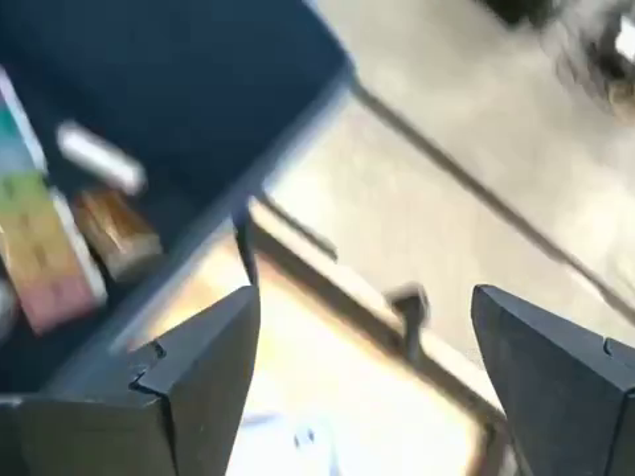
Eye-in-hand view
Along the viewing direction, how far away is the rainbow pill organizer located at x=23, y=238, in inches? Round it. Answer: About 14 inches.
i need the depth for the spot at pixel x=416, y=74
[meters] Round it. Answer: The camera is 1.84 meters from the spot at pixel x=416, y=74.
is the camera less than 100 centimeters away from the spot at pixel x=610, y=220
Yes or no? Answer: No
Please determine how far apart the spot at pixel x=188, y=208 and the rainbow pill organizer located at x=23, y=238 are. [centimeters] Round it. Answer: About 13 centimeters apart.
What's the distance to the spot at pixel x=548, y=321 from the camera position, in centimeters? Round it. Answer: I'd say 8 centimeters.
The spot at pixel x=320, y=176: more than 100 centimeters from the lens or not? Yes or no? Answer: Yes
